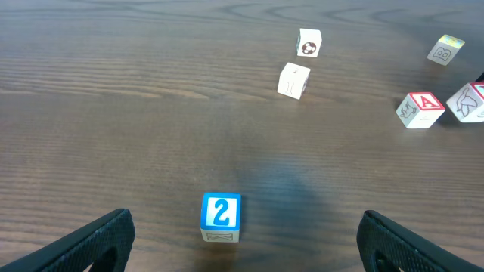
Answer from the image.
**Question:** which direction should the robot hand go, and how much, to face the cube near <446, 48> straight on
[A] 30 cm to the right, 3 cm up
[B] 30 cm to the left, 3 cm up
[C] 30 cm to the right, 3 cm down
[D] 30 cm to the left, 3 cm down
**Answer:** A

**Question:** What is the current distance between the fingertips and the block near <221, 203>?
[A] 5 cm
[B] 10 cm
**Answer:** B

**Question:** Tell me whether the jaws would still fall short of the cube near <446, 48> once pushed 39 cm along their axis.
[A] Yes
[B] No
**Answer:** B

